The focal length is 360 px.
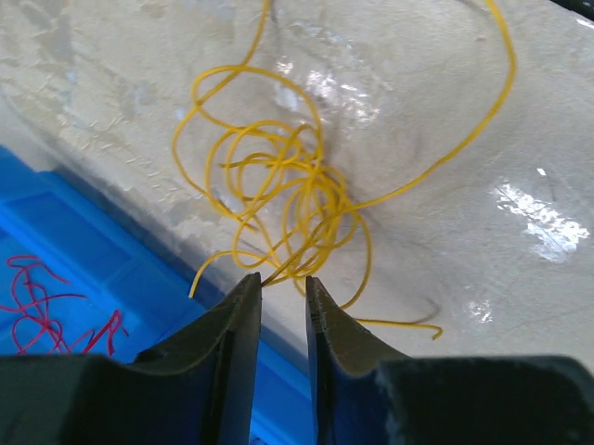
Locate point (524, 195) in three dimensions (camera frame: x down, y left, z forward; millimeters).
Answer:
(-12, -90, 146)

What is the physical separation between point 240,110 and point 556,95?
131 millimetres

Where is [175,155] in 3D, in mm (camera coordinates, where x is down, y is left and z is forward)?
(-39, 71, 202)

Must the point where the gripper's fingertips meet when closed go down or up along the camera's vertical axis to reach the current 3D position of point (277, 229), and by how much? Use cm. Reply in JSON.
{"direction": "up", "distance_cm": 2.2}

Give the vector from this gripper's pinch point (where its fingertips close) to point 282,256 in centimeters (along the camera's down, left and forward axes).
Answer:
(-0.7, 0.3, 5.6)

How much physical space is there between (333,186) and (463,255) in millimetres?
68

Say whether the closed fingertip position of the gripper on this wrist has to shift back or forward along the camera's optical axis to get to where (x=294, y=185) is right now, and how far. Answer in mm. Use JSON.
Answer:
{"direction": "forward", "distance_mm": 34}

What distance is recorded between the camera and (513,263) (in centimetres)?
15.9

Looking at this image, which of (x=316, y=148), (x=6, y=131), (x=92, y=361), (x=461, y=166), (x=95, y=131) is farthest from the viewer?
(x=6, y=131)

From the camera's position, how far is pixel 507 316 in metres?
0.170

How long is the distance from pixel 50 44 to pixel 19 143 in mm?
83

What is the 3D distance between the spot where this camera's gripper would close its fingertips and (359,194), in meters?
0.058

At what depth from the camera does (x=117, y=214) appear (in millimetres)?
239

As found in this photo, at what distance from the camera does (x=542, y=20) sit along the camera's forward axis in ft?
0.399

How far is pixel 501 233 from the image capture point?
156mm

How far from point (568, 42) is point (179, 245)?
21.4 centimetres

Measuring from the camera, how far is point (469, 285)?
17.1cm

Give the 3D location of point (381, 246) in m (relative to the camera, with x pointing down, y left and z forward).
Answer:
(0.010, -0.039, 0.179)

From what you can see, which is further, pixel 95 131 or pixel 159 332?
pixel 95 131

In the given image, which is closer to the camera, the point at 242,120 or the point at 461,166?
the point at 461,166

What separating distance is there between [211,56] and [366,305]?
0.488 feet

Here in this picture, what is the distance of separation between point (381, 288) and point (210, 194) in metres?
0.107

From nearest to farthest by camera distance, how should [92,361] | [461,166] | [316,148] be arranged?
[92,361] < [461,166] < [316,148]

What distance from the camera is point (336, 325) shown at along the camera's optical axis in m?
0.094

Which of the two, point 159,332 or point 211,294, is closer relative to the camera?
point 159,332

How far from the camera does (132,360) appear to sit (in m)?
0.176

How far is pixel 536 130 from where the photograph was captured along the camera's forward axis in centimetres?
13.5
